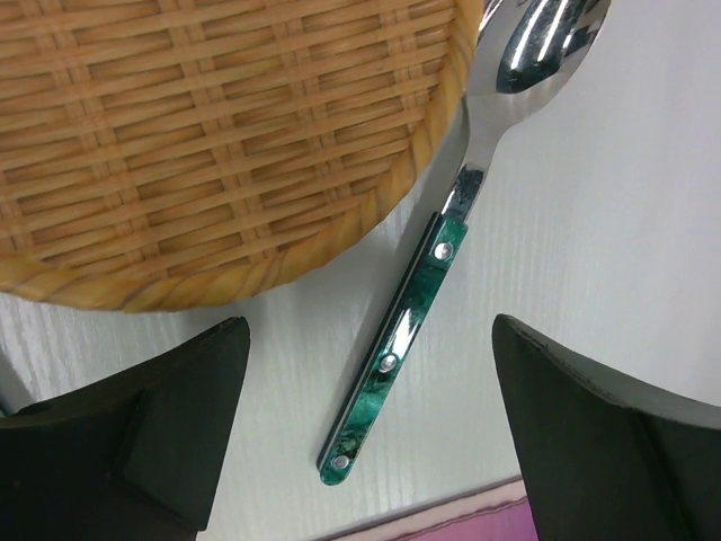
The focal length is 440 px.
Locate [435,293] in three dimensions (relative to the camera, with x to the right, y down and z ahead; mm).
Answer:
(25, 8, 162)

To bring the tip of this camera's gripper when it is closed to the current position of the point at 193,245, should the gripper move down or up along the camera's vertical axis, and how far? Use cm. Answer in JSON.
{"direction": "up", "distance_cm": 2.6}

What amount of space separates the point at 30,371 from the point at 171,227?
0.066 m

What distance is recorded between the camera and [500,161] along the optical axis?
164 millimetres

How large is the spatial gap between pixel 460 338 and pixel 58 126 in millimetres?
151

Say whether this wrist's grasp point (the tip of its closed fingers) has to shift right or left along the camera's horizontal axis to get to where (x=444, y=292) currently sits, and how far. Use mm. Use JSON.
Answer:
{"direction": "right", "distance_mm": 30}

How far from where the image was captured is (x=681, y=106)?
7.25 inches

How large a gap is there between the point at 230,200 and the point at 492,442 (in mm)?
161

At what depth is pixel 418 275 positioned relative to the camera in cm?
15.9

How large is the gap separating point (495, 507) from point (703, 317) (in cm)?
14.7

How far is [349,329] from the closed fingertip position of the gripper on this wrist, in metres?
0.017

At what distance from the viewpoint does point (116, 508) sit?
74 millimetres

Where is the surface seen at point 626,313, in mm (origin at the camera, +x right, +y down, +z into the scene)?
(125, 20, 209)

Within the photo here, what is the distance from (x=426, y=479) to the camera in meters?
0.197

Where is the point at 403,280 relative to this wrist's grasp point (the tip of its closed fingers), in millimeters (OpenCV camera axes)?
(13, -16, 13)

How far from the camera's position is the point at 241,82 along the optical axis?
0.119 metres

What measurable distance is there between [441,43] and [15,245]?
12.7 centimetres

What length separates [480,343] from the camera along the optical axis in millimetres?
186

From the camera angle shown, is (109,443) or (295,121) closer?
(109,443)

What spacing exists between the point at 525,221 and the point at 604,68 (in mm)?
65

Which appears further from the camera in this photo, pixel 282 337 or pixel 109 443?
pixel 282 337

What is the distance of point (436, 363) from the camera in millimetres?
181

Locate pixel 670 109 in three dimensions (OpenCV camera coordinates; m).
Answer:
(0.128, -0.068, 0.183)

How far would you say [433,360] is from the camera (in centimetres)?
18.0

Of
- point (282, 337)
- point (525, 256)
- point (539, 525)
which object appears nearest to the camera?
point (539, 525)

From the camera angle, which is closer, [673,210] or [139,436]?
[139,436]

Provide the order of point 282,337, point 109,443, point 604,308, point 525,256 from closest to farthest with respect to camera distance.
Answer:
1. point 109,443
2. point 282,337
3. point 525,256
4. point 604,308
